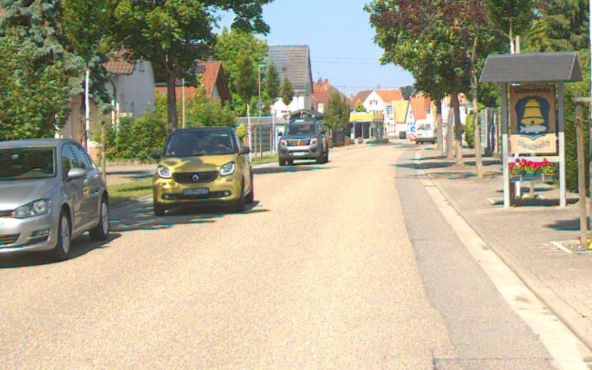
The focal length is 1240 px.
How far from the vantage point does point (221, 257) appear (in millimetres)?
14868

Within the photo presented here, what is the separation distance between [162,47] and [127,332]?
32.7 meters

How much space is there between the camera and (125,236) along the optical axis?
1861 centimetres

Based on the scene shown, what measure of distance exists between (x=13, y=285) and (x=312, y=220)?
25.9ft

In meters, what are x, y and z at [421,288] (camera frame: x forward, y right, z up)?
(11.93, 1.21, -0.94)

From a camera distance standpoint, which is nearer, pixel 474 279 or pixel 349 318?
pixel 349 318

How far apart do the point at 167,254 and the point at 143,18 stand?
24.2 metres

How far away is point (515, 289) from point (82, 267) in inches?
209

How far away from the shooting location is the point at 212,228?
63.4ft

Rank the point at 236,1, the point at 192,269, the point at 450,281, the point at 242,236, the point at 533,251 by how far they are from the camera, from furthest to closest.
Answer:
1. the point at 236,1
2. the point at 242,236
3. the point at 533,251
4. the point at 192,269
5. the point at 450,281

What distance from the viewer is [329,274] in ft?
42.9

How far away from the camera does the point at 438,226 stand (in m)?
18.8

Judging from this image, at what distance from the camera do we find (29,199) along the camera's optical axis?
15.1 metres

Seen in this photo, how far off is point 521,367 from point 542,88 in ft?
48.2

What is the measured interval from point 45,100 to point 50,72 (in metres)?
2.81

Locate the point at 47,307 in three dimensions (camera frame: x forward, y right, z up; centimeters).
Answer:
(1129, -218, -103)

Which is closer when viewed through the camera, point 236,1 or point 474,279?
point 474,279

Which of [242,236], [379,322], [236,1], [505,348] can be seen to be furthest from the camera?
[236,1]

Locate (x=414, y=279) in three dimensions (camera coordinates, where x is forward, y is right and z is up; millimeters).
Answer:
(12574, 1201, -912)

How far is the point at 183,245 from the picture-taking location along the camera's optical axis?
55.2ft

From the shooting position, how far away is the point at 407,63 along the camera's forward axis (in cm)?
4289

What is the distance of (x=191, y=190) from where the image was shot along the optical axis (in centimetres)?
2299

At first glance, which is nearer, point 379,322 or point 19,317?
point 379,322
